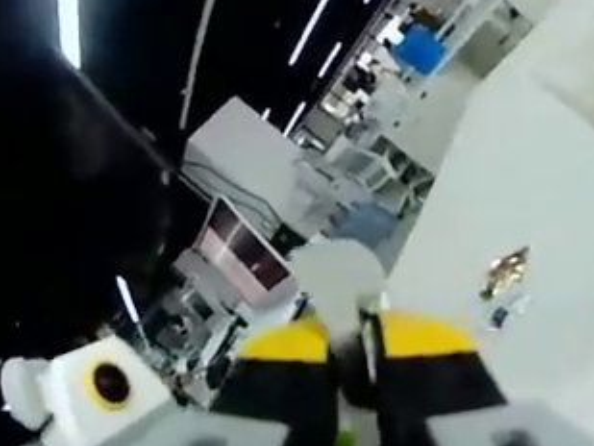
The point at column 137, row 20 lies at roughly 2.673 m from the camera.
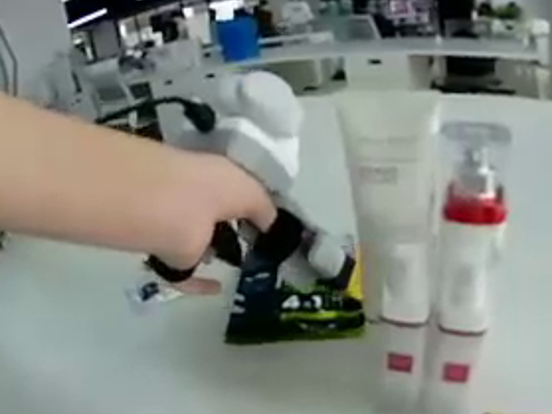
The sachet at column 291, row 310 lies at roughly 0.347 m from the camera.
